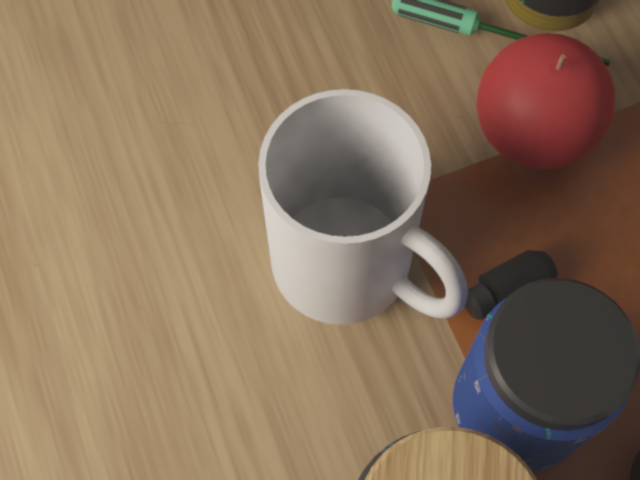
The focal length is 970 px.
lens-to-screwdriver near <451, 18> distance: 578 millimeters
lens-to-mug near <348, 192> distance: 536 millimeters
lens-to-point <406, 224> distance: 424 millimeters
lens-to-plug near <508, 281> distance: 502 millimeters
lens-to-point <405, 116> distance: 438 millimeters
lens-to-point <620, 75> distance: 578 millimeters
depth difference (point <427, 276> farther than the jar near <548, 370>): 128 millimeters
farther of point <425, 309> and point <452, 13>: Point <452, 13>
